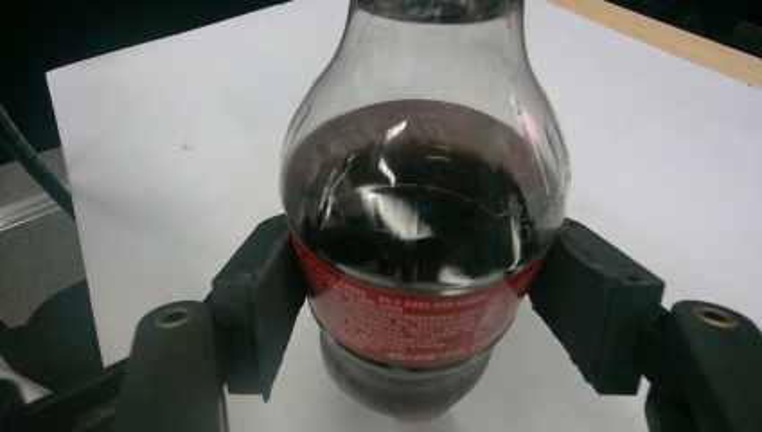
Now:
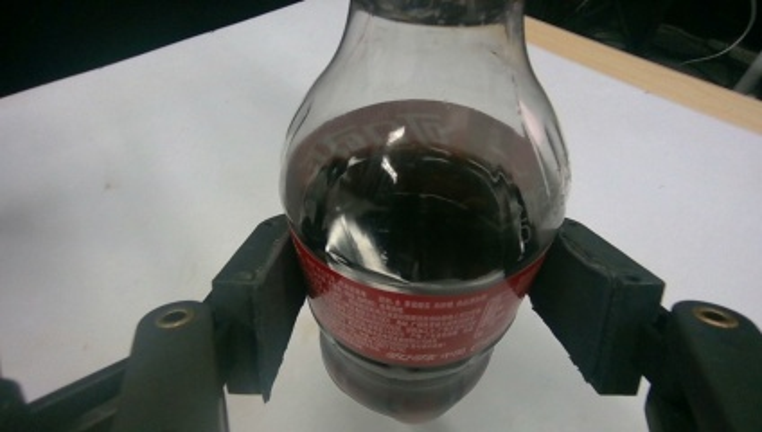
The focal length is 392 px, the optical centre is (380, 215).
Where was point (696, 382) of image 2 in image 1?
on the gripper
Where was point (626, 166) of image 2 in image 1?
[734, 153]
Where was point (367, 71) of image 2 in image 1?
moved
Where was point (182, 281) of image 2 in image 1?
hidden
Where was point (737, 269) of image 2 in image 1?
out of view
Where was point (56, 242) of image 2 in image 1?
[146, 194]
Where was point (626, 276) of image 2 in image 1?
on the gripper
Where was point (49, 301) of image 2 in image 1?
[142, 248]
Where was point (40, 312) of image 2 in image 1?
[134, 257]
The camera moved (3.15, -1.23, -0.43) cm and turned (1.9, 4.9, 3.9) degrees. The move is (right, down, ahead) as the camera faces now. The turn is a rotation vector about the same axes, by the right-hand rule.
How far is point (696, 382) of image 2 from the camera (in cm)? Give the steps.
Same point in image 1: it moves with the camera, so can't triangulate
Depth by eye ≈ 5.4 cm
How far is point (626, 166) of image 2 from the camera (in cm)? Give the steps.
Same point in image 1: (734, 153)
Lens distortion: small
With the camera's turn undone = (734, 153) rotated by (-1.9, -4.9, -3.9) degrees = (672, 149)
Disparity in x = 672 − 626 = 46 px
Pixels from centre = 672 − 380 = 292 px
Depth = (focal length × move right − pixels from centre × move ahead) / disparity = (392 × 3.15 − 292 × (-0.43)) / 46 = (1234.8 − (-125.56)) / 46 = 1360.36 / 46 = 29.6 cm
